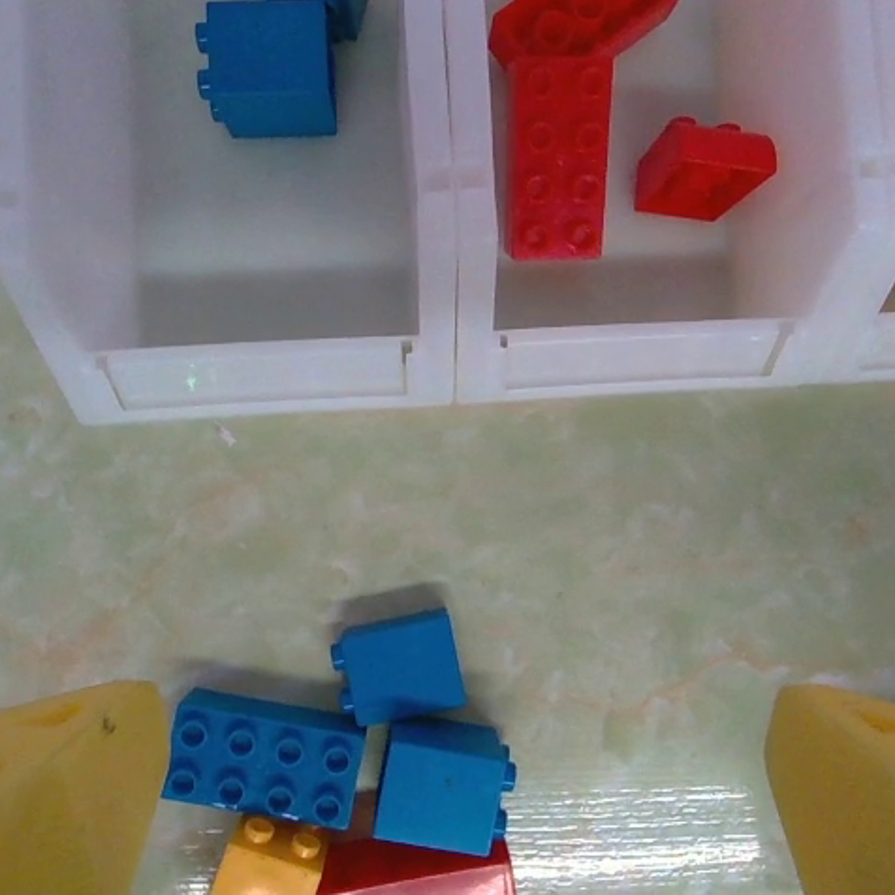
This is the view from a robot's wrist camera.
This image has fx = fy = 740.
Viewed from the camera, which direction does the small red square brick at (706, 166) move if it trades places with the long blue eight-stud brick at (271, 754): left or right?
Left.
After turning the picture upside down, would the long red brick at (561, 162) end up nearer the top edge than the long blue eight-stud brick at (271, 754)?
No.
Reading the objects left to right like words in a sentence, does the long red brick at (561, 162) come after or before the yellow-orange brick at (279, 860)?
After.
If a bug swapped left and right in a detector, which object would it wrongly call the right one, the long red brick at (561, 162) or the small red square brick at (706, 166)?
The long red brick.
